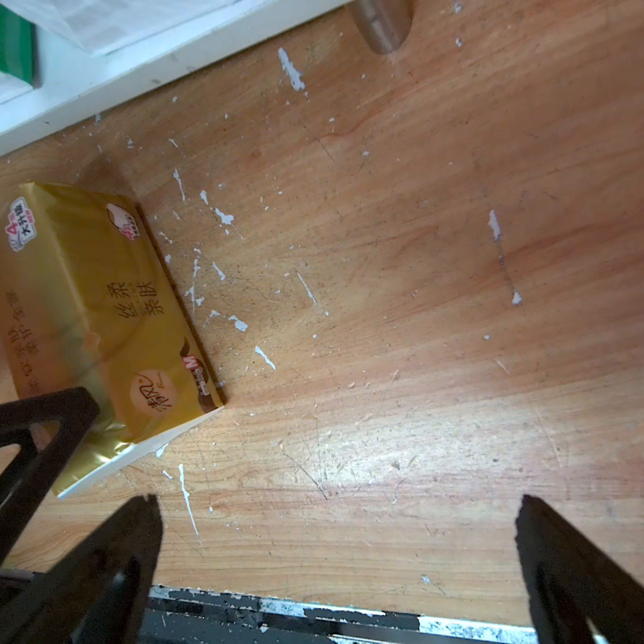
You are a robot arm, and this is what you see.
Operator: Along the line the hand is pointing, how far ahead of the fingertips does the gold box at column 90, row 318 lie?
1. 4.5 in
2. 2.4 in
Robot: 1.
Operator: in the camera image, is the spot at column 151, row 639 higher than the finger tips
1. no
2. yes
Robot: 1.
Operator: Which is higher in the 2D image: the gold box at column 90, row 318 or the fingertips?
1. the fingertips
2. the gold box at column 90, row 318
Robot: 2.
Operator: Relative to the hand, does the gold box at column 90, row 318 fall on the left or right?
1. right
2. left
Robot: 2.
